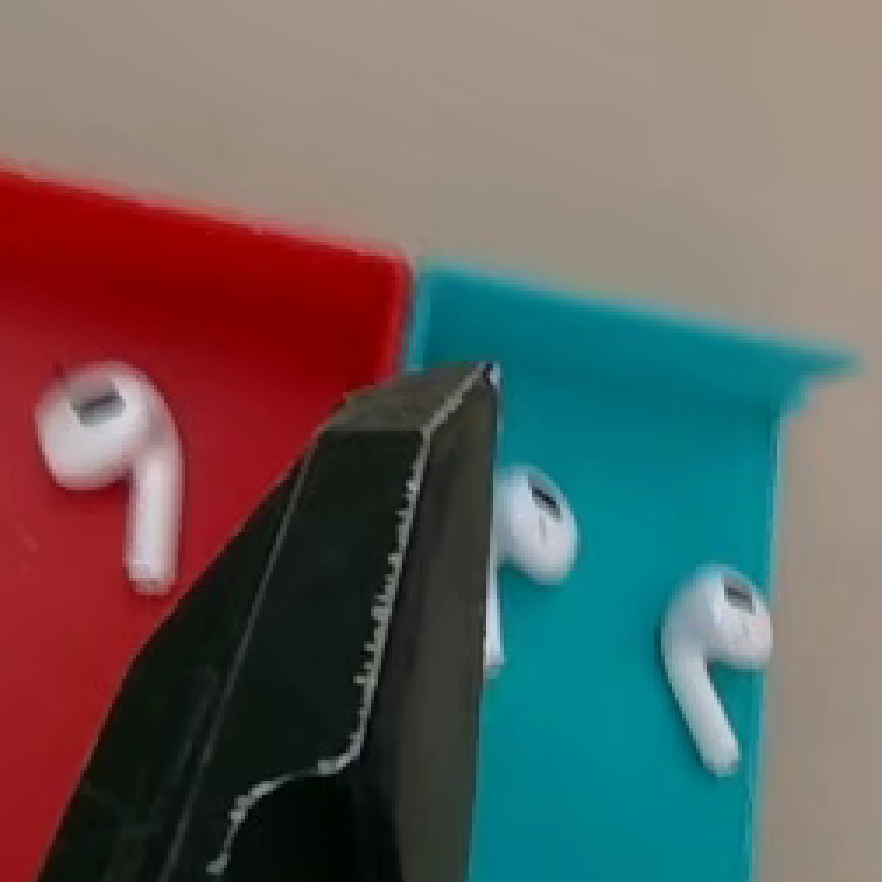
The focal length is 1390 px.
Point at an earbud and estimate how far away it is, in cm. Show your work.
Pixel: (106, 425)
Opposite edges: (74, 371), (174, 571)
Apparent size = sqrt((174 - 74)**2 + (571 - 371)**2) = 224 px
True size ~ 3.1 cm
Depth = focal length * true size / apparent size = 1390 * 3.1 / 224 = 19.2 cm
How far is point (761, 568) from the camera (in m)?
0.230
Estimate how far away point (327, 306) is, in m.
0.202
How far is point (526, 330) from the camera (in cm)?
21.2
